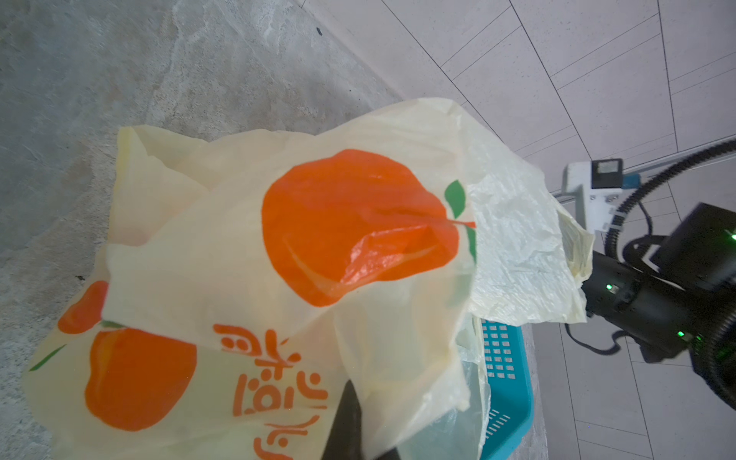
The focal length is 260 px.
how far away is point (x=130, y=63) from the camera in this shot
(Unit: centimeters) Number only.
22.1
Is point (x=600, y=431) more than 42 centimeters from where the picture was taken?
Yes
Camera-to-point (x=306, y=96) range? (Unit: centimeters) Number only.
34.0
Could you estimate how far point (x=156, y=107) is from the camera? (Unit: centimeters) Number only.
22.6
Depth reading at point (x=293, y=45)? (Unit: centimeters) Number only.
34.3
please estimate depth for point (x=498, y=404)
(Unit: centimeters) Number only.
36.3
